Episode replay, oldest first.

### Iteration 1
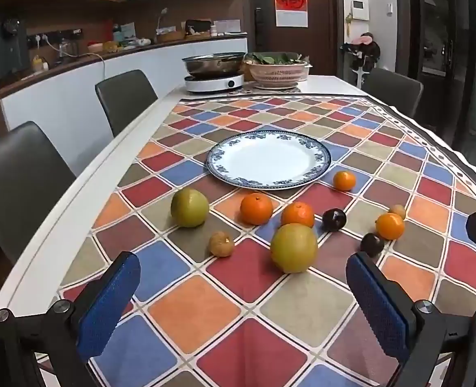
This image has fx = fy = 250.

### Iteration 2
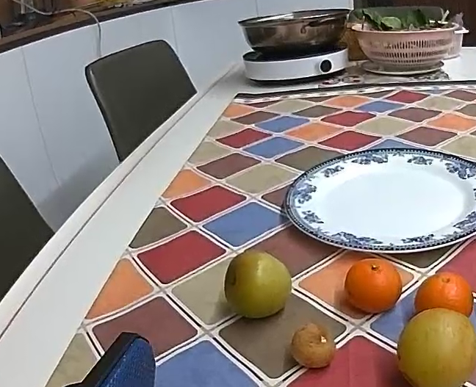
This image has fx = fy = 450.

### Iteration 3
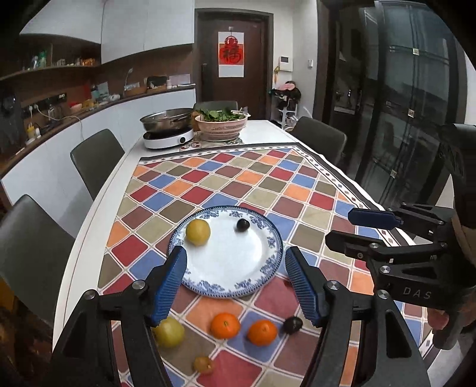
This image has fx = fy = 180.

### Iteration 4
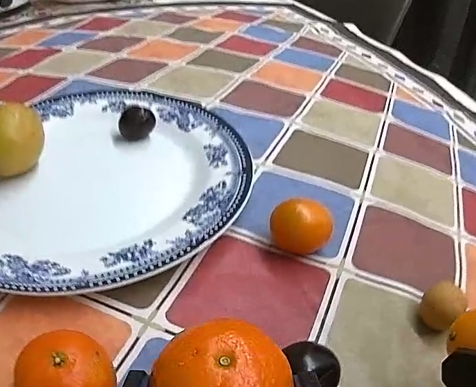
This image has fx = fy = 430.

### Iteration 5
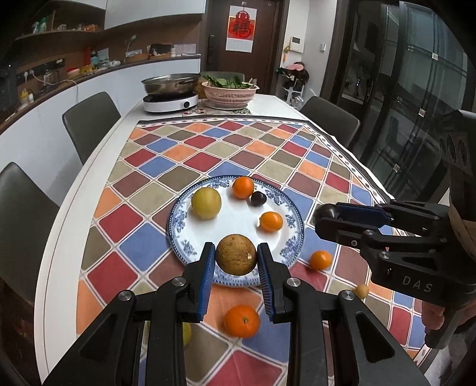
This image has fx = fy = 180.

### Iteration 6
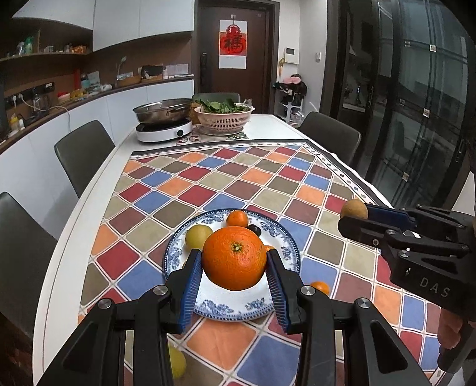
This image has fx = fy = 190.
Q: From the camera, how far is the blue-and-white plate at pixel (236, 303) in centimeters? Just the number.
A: 22.8
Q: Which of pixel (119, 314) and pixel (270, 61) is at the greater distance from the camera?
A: pixel (270, 61)
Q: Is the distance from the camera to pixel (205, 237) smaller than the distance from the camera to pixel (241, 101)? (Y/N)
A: Y
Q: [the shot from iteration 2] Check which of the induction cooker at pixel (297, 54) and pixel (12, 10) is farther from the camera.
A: pixel (12, 10)
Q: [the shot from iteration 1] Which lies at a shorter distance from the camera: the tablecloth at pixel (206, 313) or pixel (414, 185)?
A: tablecloth at pixel (206, 313)
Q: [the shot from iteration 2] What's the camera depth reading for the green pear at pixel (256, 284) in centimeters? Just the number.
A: 29.9
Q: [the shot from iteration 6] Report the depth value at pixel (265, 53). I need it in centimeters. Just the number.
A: 191.4
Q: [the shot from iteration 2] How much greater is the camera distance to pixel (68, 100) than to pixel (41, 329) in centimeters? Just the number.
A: 95.3
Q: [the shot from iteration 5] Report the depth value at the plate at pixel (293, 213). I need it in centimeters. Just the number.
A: 30.3
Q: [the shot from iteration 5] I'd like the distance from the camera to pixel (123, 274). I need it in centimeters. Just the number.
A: 20.8
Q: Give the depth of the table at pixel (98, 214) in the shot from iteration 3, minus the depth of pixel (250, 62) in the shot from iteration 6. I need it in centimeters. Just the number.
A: -155.6
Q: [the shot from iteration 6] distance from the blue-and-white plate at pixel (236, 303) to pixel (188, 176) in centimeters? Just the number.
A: 36.1
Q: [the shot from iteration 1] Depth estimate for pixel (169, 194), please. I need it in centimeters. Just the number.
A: 37.3
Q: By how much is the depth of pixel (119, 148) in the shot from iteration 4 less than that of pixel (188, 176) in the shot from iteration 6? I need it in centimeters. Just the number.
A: 20.8
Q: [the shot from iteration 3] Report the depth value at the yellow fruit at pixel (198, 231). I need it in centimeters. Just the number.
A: 32.3
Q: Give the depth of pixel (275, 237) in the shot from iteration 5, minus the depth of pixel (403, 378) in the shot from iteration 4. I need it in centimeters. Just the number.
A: 10.2
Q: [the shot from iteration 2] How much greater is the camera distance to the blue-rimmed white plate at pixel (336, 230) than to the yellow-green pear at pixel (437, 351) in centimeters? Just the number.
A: 18.4
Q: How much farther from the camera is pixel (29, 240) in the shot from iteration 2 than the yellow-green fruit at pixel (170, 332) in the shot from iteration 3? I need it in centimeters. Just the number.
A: 66.3
